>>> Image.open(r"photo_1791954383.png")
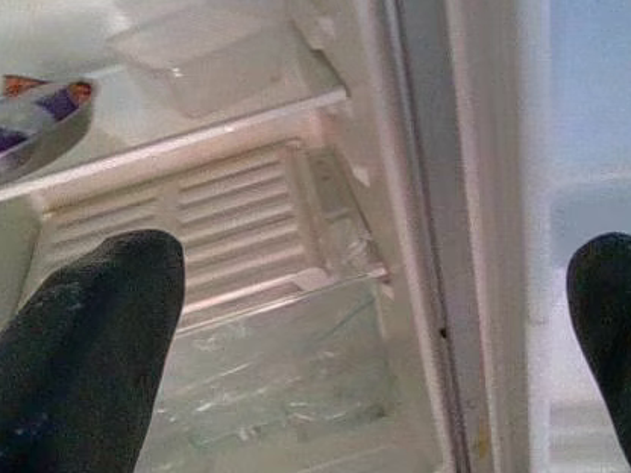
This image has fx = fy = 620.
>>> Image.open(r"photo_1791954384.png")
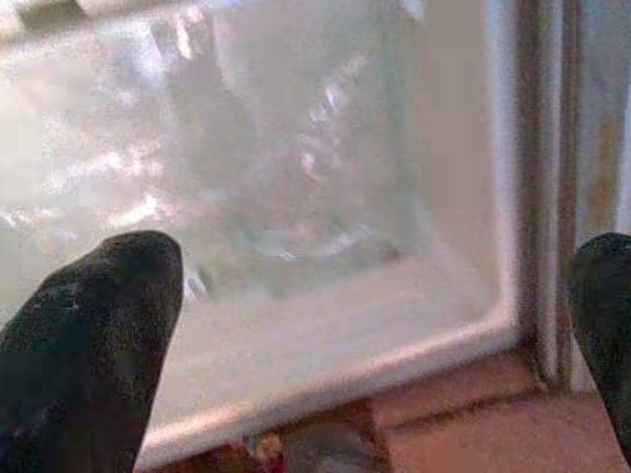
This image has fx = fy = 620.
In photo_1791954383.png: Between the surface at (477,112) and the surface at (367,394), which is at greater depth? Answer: the surface at (367,394)
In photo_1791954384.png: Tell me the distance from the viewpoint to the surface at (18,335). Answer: approx. 68 millimetres
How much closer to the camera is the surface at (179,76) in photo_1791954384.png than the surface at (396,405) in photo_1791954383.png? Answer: 326 millimetres
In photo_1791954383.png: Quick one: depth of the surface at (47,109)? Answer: approx. 498 millimetres
